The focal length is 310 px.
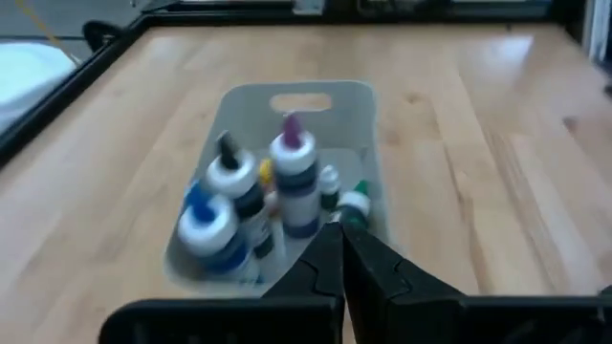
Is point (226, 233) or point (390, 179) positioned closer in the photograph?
point (226, 233)

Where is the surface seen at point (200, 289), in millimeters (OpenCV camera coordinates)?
(-59, 62, 168)

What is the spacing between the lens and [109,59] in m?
0.496

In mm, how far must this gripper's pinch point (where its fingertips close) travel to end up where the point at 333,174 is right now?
151

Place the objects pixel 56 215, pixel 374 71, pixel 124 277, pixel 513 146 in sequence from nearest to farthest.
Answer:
pixel 124 277 → pixel 56 215 → pixel 513 146 → pixel 374 71

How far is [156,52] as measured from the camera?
1.699 feet

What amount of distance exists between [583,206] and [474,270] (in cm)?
13.0

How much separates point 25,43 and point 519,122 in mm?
1482

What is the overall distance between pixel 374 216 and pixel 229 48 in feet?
1.332

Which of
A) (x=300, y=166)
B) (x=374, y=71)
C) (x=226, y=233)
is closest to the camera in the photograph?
(x=226, y=233)

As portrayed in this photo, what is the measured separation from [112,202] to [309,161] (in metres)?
0.225

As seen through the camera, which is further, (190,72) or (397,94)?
(190,72)

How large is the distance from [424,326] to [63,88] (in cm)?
54.2

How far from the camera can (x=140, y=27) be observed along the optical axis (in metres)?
0.563

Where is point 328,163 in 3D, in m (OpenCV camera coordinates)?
(0.021, -0.012, 0.319)

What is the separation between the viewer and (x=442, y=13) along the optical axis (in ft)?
1.709

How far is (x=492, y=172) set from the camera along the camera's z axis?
307 millimetres

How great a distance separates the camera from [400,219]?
27.7 cm

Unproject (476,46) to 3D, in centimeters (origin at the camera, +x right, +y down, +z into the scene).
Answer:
(26.0, -20.0, 47.6)

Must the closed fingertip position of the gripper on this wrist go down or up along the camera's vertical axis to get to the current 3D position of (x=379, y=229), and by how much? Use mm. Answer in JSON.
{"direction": "down", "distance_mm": 21}

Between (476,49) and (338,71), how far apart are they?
218 mm

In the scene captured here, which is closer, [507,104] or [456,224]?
[456,224]

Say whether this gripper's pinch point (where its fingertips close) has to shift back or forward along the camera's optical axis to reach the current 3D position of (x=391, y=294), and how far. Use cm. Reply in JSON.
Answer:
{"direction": "back", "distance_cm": 5.0}

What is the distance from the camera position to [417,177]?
1.012ft

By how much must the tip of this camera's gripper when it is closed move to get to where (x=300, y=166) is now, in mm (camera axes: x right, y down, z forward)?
(-15, -25, 94)

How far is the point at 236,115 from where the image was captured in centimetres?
29.2

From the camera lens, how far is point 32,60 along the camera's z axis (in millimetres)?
985
